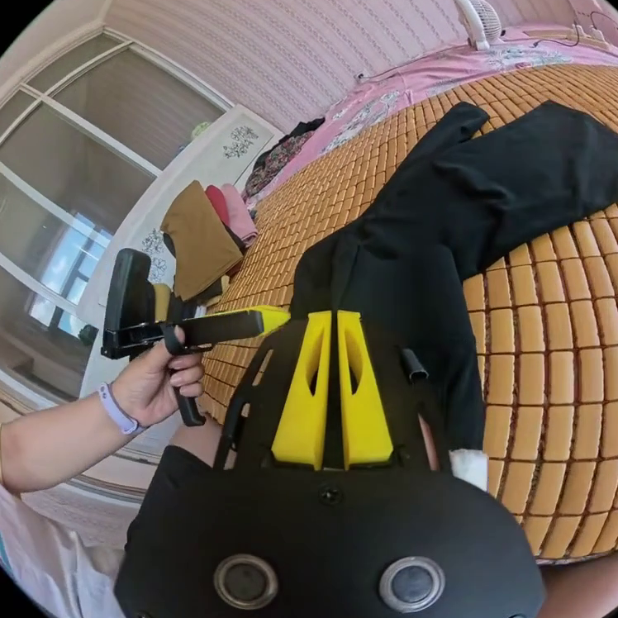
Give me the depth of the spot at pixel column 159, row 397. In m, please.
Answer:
0.221 metres
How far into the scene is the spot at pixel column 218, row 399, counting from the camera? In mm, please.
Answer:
449 millimetres
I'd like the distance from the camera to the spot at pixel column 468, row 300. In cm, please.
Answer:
17.9 centimetres
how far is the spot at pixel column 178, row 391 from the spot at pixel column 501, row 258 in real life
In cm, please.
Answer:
35.6 centimetres
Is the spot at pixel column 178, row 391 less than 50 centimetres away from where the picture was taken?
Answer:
yes
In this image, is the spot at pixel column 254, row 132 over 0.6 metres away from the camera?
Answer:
yes
